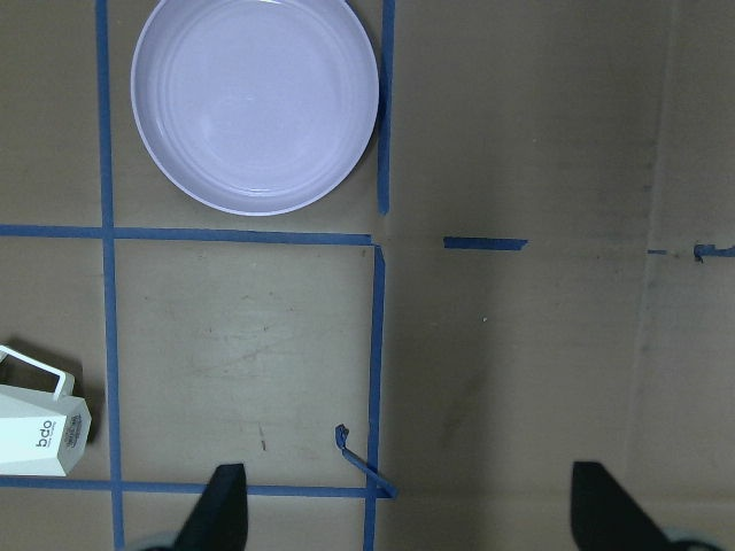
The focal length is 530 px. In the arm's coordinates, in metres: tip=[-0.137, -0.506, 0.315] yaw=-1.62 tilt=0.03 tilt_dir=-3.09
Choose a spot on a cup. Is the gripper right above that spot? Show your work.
Cup: at (35, 431)
Spot straight below the gripper: (383, 293)
Offset right in the picture ≈ -0.285 m
Offset up in the picture ≈ -0.100 m
Picture right, in the arm's axes = (cos(yaw), sin(yaw)) = (cos(-1.62), sin(-1.62)) = (-0.049, -0.999)
Picture up, in the arm's axes = (-sin(yaw), cos(yaw)) = (0.999, -0.049)
Move = offset right × picture right + offset up × picture up = -0.285 × (-0.049, -0.999) + (-0.100) × (0.999, -0.049) = (-0.086, 0.290) m
New position = tip + move = (-0.137, -0.506) + (-0.086, 0.290) = (-0.223, -0.216) m
Length of the move = √((-0.086)² + 0.290²) = 0.302 m
Lined up (within 0.02 m)? 0.302 ≥ 0.02, so no
